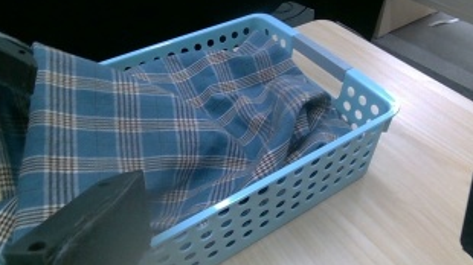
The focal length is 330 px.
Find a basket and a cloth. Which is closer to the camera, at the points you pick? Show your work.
Basket: at (211, 236), depth ~ 22.3 cm
Cloth: at (202, 119), depth ~ 27.6 cm
Depths: 22.3 < 27.6
Answer: basket
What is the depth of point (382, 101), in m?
0.265
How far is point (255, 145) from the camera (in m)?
0.297
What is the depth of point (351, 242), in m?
0.271
